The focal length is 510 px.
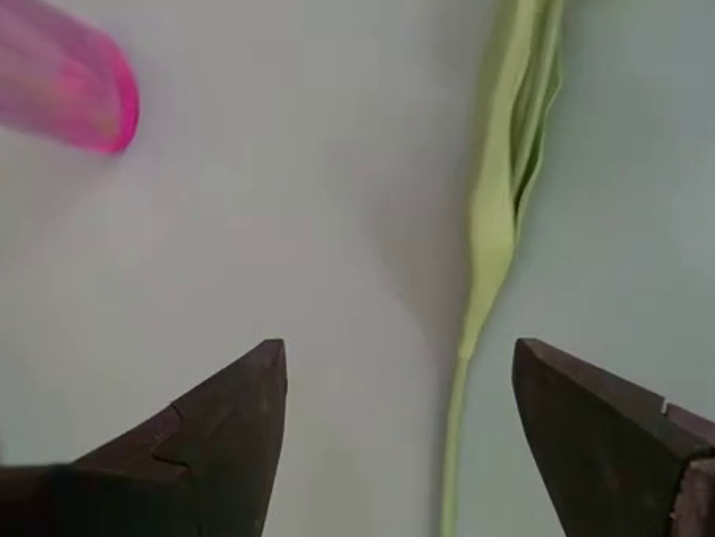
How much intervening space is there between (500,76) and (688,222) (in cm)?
6.9

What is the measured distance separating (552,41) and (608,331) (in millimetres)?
89

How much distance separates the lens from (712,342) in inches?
5.43

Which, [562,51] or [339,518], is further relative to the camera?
[339,518]

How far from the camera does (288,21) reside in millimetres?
204

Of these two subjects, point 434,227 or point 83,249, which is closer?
point 434,227

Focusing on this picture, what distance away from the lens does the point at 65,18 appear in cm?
21.9

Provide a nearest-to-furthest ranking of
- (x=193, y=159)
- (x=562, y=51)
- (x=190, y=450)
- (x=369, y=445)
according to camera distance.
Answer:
(x=190, y=450)
(x=562, y=51)
(x=369, y=445)
(x=193, y=159)

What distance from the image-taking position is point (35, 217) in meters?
0.266

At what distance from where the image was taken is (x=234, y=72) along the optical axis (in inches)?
8.45

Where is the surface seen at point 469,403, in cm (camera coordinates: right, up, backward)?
(3.6, -4.4, -16.6)

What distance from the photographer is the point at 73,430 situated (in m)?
0.246

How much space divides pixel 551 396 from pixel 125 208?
0.692 feet

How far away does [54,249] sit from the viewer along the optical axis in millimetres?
258

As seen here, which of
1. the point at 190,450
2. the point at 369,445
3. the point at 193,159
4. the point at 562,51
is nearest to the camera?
the point at 190,450

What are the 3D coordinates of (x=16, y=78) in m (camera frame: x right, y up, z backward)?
(-0.125, 0.070, -0.190)

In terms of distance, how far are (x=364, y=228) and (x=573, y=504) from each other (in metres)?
0.120

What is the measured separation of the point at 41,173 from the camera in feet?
0.871

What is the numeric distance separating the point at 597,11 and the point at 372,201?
9.1 cm

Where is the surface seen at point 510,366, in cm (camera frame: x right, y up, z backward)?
(4.8, -3.1, -16.1)

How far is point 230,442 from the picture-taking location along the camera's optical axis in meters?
0.070

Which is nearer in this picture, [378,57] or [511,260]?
[511,260]

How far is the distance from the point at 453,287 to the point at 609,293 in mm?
47
